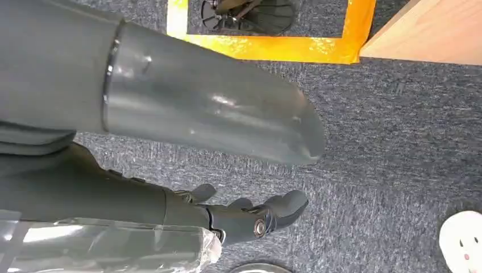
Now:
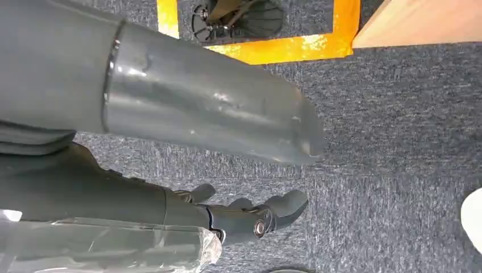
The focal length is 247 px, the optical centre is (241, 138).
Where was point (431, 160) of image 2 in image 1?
[419, 177]
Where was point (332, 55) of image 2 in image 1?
[337, 60]
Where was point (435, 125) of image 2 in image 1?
[429, 145]
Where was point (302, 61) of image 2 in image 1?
[307, 62]
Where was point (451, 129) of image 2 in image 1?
[444, 151]
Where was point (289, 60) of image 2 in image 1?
[294, 60]
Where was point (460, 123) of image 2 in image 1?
[454, 145]
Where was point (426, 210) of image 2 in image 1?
[407, 225]
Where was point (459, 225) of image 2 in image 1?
[436, 243]
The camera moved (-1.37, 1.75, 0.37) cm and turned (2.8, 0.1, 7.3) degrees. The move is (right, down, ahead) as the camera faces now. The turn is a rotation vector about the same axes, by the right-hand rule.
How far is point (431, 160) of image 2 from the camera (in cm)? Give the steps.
In image 1: (419, 177)
Lens distortion: small
With the camera's turn undone = (419, 177) rotated by (-2.8, -0.1, -7.3) degrees = (424, 166)
Shift in x = 424 - 431 = -7 px, too small to triangulate
Depth by eye ~ 62.5 cm
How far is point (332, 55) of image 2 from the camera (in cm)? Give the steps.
In image 1: (337, 60)
Lens distortion: small
With the camera's turn undone = (337, 60) rotated by (-2.8, -0.1, -7.3) degrees = (325, 62)
Shift in x = 325 - 332 = -7 px, too small to triangulate
Depth by eye ~ 62.8 cm
